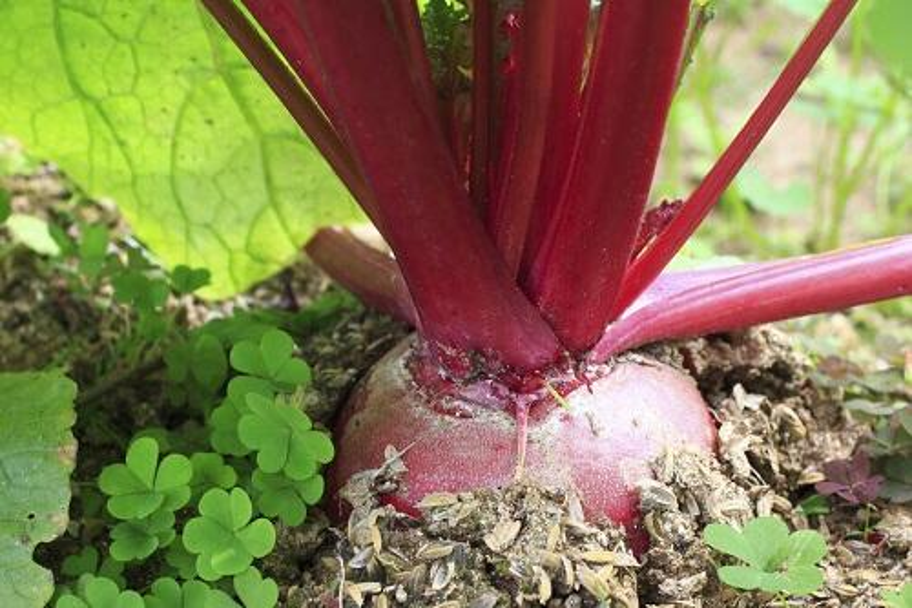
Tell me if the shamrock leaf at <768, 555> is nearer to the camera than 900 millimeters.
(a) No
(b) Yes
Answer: (b) Yes
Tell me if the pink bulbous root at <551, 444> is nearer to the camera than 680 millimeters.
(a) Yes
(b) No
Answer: (a) Yes
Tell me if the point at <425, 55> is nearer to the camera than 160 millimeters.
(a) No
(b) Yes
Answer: (a) No
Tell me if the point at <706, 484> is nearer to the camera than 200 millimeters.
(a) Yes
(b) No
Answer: (b) No
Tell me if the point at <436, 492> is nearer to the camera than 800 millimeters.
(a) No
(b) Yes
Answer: (b) Yes
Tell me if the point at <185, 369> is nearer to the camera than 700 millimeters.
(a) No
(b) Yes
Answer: (b) Yes
